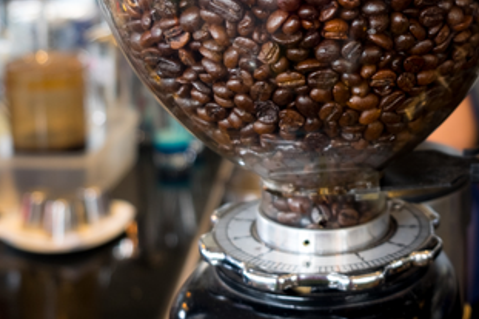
is the camera less than 1100 mm away from the metal adjustment collar
1. Yes
2. No
Answer: 1. Yes
Can you tell how far pixel (319, 278) is from the camera?
1. 963 mm
2. 516 mm
Answer: 2. 516 mm
the depth at pixel (291, 279)?
1. 358 mm
2. 174 mm
3. 513 mm
4. 250 mm
Answer: 3. 513 mm
Tell me the distance from the viewpoint to pixel (390, 227).
1. 133 mm
2. 215 mm
3. 568 mm
4. 350 mm
Answer: 3. 568 mm
